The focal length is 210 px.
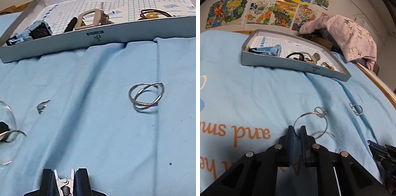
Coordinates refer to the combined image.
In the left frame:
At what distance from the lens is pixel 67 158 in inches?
5.32

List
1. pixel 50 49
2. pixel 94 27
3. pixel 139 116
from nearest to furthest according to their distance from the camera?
pixel 139 116 < pixel 94 27 < pixel 50 49

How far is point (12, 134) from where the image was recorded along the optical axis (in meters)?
0.175

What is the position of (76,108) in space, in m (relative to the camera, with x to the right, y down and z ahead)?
(-0.018, 0.008, 0.170)

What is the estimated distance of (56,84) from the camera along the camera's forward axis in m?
0.228

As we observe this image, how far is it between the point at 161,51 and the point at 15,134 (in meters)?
0.166

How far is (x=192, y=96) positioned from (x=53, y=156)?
106mm

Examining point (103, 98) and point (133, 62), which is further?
point (133, 62)

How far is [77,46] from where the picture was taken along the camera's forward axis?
29.2 cm

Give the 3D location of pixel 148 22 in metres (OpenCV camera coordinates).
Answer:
(0.066, -0.095, 0.249)

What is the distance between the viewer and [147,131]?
13.7 centimetres

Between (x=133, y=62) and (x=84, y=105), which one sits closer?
(x=84, y=105)

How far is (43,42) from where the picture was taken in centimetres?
29.6

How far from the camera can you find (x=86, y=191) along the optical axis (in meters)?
0.091

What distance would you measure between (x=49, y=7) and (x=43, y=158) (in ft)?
1.468

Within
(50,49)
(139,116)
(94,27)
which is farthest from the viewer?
(50,49)

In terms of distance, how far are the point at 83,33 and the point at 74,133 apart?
0.169m

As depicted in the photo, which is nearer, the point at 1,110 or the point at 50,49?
the point at 1,110

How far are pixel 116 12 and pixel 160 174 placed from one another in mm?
311

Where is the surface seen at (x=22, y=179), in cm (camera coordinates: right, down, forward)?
(-4.7, 5.1, 11.8)

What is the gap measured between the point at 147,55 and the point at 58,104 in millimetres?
109

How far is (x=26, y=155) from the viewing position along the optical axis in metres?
0.134

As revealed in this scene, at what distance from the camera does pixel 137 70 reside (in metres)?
0.203
